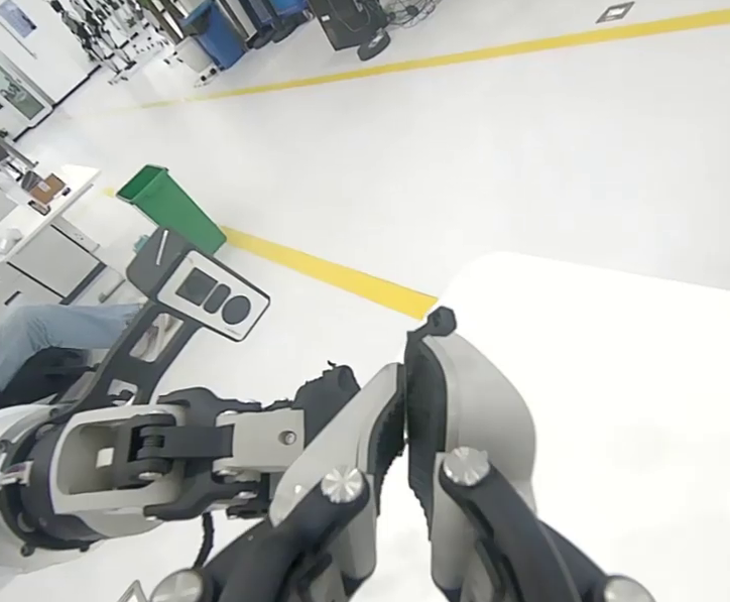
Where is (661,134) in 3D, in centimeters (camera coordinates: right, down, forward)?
(99.8, -54.0, 149.6)

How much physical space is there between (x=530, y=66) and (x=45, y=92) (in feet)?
21.158

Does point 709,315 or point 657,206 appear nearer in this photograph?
point 709,315

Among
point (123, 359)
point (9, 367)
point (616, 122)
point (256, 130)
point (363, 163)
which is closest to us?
point (123, 359)

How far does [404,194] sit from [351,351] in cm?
83.1

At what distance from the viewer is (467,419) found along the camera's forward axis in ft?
0.311

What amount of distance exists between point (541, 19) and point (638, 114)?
1.115 metres

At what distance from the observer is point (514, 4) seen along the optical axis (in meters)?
2.704

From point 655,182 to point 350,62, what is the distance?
2708 mm

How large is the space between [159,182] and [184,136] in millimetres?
2318

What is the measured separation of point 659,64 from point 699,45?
12.8cm

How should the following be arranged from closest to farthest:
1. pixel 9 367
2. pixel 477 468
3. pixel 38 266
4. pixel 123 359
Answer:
1. pixel 477 468
2. pixel 123 359
3. pixel 9 367
4. pixel 38 266

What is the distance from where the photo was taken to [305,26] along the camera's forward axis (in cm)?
467.7

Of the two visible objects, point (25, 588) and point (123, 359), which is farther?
point (25, 588)

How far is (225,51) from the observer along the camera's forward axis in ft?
16.532

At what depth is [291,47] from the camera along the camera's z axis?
4503 mm

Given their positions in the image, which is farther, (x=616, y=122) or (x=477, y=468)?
(x=616, y=122)

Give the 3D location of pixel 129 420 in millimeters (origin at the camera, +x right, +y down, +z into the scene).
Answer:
(-86, 46, 169)

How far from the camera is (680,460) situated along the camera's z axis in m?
0.300

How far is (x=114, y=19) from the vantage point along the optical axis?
6.001 m

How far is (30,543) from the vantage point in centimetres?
19.2

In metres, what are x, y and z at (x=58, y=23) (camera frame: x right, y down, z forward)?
(-3.598, -3.214, 6.229)

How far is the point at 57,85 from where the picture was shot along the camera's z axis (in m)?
6.419
